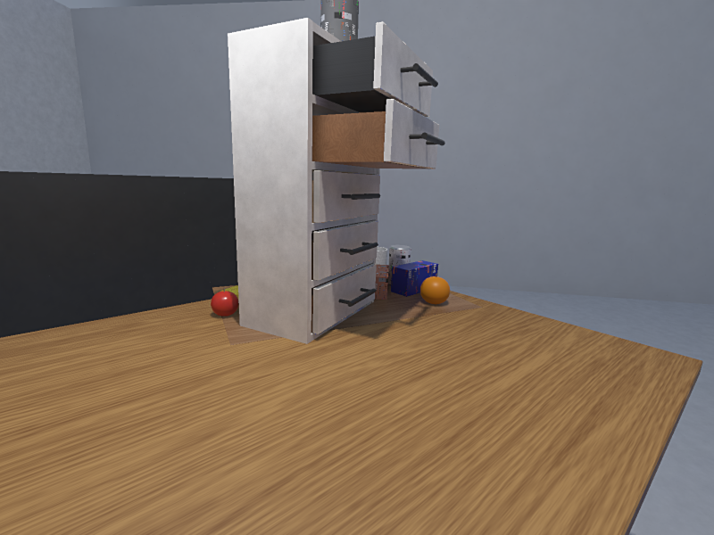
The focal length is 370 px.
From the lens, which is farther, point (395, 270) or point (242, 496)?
point (395, 270)

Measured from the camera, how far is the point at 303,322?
2.354 feet

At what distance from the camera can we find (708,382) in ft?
6.33

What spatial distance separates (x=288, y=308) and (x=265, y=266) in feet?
0.32

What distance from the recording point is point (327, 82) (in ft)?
2.05

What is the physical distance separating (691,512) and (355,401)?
52.27 inches

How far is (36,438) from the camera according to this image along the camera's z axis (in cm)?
44.5

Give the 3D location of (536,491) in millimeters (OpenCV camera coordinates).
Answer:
(191, 238, 391)

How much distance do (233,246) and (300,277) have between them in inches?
28.53

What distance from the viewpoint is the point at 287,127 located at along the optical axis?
65.1cm

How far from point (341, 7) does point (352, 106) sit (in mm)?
219

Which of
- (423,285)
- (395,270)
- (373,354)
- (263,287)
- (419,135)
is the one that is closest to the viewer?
(419,135)

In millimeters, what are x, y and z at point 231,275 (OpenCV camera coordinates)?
(-459, 31, 1352)

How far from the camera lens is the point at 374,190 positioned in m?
0.88

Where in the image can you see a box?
[411, 276]

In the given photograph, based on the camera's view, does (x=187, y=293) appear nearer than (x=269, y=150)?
No

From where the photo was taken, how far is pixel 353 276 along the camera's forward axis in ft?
2.76

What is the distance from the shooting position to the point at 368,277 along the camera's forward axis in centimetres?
91.2
